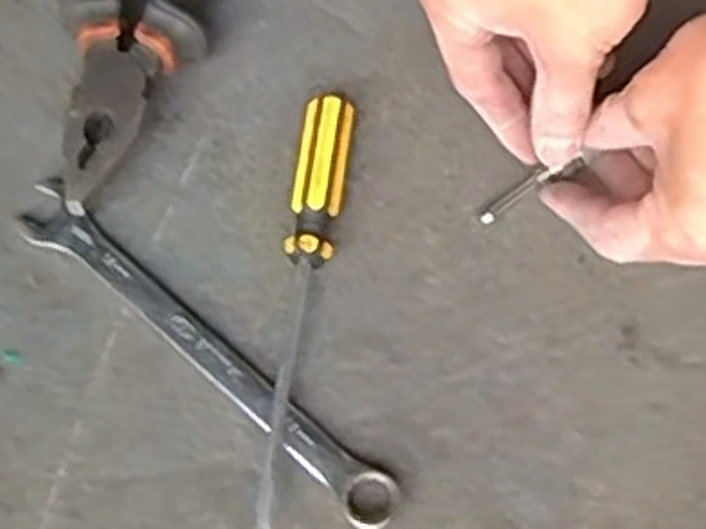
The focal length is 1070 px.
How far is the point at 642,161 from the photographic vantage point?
0.404 m

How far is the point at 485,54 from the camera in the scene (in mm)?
394

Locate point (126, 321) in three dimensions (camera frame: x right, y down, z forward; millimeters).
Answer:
(-86, 21, 402)

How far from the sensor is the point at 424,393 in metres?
0.400

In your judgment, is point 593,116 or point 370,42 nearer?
point 593,116

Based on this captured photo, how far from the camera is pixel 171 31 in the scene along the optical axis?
1.380 feet

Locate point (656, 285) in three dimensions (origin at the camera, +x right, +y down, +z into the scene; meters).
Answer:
(0.117, 0.008, 0.419)

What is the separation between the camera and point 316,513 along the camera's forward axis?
0.382 m

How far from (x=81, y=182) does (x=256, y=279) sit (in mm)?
75

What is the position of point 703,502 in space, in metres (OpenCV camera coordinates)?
(0.126, 0.086, 0.390)

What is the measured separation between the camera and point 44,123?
16.84 inches

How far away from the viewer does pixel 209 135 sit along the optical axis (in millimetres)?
429

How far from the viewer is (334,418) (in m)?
0.395

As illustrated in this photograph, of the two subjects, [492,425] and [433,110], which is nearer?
[492,425]

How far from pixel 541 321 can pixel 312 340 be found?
88 mm

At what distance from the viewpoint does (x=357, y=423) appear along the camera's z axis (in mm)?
394

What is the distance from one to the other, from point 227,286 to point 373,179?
7.3cm

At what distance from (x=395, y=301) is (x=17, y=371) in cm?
14.4

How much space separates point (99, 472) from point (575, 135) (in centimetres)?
21.4

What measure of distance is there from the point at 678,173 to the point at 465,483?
132 millimetres

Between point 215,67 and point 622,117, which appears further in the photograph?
point 215,67
